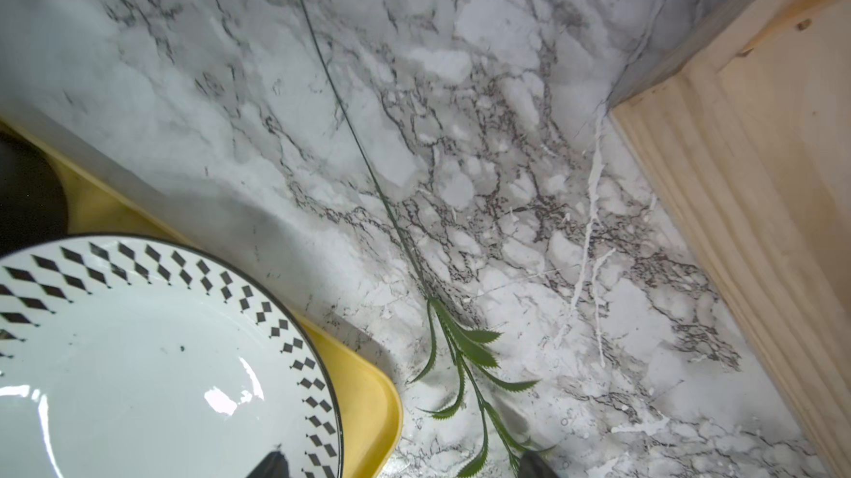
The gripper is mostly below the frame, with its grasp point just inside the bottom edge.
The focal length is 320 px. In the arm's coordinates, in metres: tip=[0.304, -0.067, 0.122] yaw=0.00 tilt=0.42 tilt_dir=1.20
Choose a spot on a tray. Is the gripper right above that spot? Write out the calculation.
Tray: pixel (369, 399)
Going straight down, the gripper lands at: (368, 351)
Error right in the picture ≈ 0.000 m
Error up in the picture ≈ -0.028 m
Picture right, in the arm's axes = (cos(yaw), sin(yaw)) = (cos(0.00), sin(0.00)) = (1.000, 0.000)
Picture up, in the arm's axes = (-sin(yaw), cos(yaw)) = (0.000, 1.000)
Move = error right * picture right + error up * picture up = 0.000 * (1.000, 0.000) + (-0.028) * (0.000, 1.000) = (0.000, -0.028) m
Target = tip + move = (0.304, -0.067) + (0.000, -0.028) = (0.304, -0.095) m
Length of the move = sqrt(0.000^2 + (-0.028)^2) = 0.028 m
Lined up (within 0.02 m)? 0.028 >= 0.02, so no
